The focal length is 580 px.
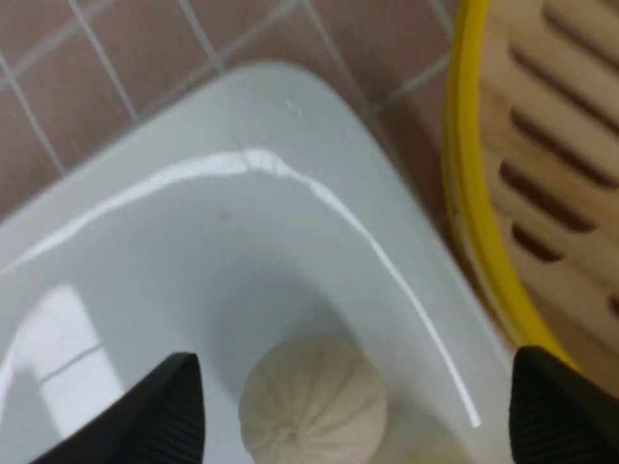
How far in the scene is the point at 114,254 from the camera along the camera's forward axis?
0.771ft

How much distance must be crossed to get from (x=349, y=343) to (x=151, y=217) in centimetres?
9.1

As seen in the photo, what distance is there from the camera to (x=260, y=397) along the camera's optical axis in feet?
0.629

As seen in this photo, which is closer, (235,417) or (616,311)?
(616,311)

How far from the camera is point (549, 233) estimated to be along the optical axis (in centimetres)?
17.9

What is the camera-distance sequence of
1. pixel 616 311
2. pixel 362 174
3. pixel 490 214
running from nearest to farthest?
pixel 490 214 → pixel 616 311 → pixel 362 174

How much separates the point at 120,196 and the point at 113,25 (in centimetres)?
6.7

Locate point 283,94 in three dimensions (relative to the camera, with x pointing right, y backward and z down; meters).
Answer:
(-0.009, -0.203, -0.048)

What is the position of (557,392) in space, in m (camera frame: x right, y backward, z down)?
(0.040, -0.094, 0.026)

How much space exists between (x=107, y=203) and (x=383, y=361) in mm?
123

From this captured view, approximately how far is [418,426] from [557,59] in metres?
0.132

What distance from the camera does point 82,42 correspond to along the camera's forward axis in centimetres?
23.8

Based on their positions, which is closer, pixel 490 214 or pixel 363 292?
pixel 490 214

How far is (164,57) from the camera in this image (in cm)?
23.0

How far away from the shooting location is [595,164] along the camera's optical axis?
0.175 metres

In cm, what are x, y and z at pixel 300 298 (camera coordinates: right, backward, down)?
(-0.3, -22.0, 2.5)

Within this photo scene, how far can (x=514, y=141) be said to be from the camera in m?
0.180

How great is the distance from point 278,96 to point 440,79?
57mm

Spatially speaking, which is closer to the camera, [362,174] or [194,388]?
[194,388]

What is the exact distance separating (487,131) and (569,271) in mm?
50

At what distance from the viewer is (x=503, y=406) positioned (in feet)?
0.663

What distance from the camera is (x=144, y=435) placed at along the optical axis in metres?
0.088

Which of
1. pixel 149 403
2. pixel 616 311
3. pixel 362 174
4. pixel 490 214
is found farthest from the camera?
pixel 362 174
